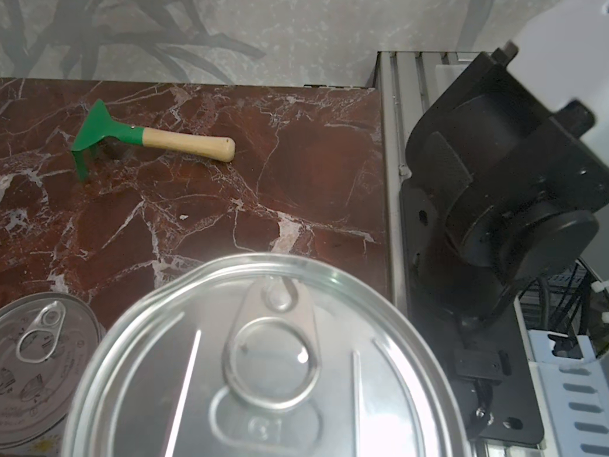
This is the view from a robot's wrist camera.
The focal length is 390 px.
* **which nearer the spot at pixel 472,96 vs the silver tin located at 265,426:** silver tin located at 265,426
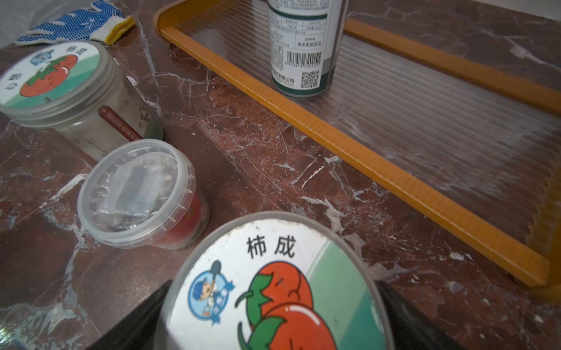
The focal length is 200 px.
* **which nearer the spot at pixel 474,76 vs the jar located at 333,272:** jar located at 333,272
